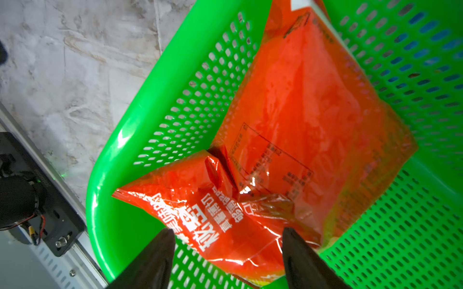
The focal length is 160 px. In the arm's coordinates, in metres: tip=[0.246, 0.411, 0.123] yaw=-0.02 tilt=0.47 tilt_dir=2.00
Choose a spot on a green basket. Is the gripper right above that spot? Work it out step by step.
Green basket: at (401, 249)
Where the gripper would land: (233, 223)
Offset right in the image ~ 0.156 m
Offset up in the image ~ -0.052 m
Image right, in the arm's axes = (cos(yaw), sin(yaw)) = (cos(-0.02), sin(-0.02)) = (1.000, -0.020)
Image up, in the arm's axes = (-sin(yaw), cos(yaw)) = (0.020, 1.000)
Move = offset right * image right + offset up * image up = 0.156 * (1.000, -0.020) + (-0.052) * (0.020, 1.000) = (0.155, -0.055) m
Target = tip + move = (0.246, 0.411) + (0.155, -0.055) = (0.401, 0.356) m
Length of the move = sqrt(0.155**2 + (-0.055)**2) = 0.164 m
Lined up (within 0.02 m)? 0.164 >= 0.02, so no
